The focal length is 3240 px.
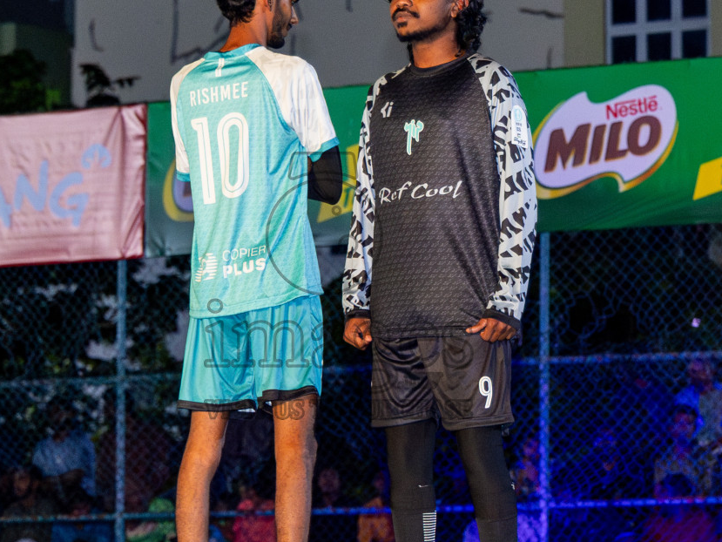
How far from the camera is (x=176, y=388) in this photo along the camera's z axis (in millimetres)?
19427

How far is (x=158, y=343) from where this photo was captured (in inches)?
807

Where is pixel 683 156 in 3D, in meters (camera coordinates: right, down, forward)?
(1.53, -0.54, 15.37)

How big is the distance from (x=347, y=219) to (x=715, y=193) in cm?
189

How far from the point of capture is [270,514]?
16601 mm

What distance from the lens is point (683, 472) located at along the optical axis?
16.6 m

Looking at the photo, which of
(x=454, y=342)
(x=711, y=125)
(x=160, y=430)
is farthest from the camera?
(x=160, y=430)

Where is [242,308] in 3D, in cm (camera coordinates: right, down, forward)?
(-33, 11, 902)

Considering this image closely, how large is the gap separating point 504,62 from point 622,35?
5.08ft

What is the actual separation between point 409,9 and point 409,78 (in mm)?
241

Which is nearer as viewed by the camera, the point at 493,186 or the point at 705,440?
the point at 493,186

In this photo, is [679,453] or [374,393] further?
[679,453]

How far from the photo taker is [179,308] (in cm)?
2051

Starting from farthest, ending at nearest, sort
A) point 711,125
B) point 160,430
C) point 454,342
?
point 160,430 → point 711,125 → point 454,342

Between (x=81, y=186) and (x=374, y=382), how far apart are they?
7654mm

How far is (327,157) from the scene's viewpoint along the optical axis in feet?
30.0

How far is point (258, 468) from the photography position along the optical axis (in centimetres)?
1818

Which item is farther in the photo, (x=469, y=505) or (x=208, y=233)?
(x=469, y=505)

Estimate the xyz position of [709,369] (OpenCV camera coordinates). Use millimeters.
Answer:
(1890, 536, 17605)

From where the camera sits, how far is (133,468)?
18.0m

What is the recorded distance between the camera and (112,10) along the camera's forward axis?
3643cm

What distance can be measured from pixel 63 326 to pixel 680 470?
472cm

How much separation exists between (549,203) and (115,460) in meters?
3.26
